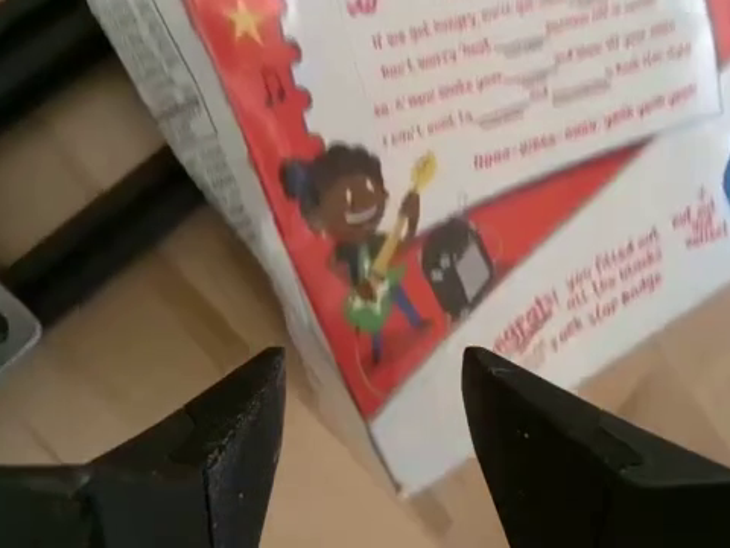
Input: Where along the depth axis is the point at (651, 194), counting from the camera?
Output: Close to 0.155 meters.
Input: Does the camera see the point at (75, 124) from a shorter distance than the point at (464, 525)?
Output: Yep
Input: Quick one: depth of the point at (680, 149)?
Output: I'd estimate 0.157 meters.
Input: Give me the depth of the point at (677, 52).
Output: Estimated at 0.153 meters.
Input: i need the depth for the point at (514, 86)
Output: Close to 0.140 meters.
